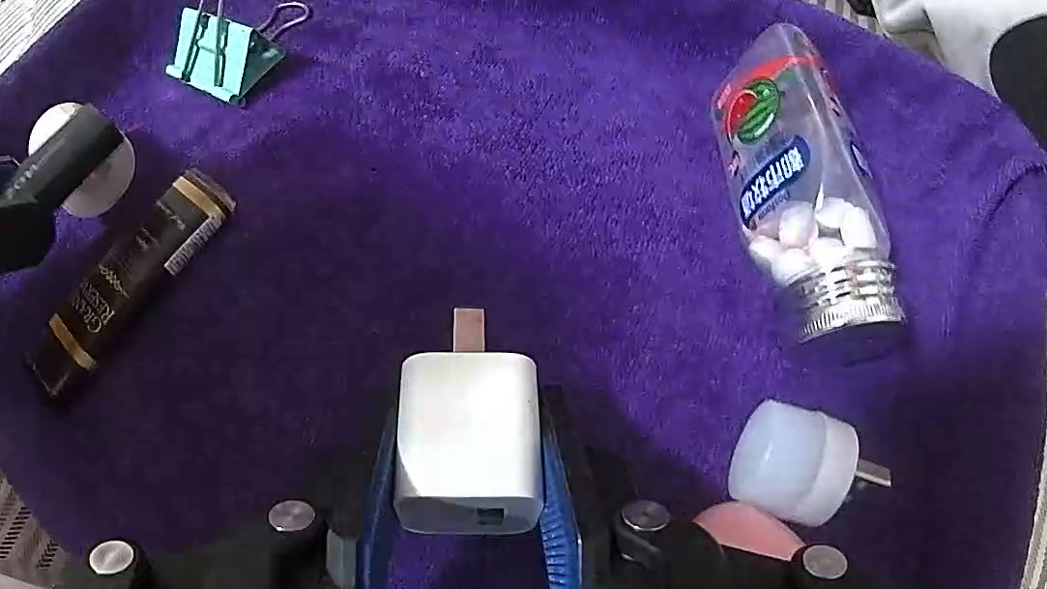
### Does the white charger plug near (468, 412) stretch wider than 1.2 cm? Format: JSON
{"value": true}

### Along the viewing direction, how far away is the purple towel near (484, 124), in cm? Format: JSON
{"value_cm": 17.0}

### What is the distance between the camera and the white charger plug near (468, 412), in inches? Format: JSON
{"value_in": 4.0}

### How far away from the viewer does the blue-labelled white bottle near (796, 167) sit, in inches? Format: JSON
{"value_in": 4.6}

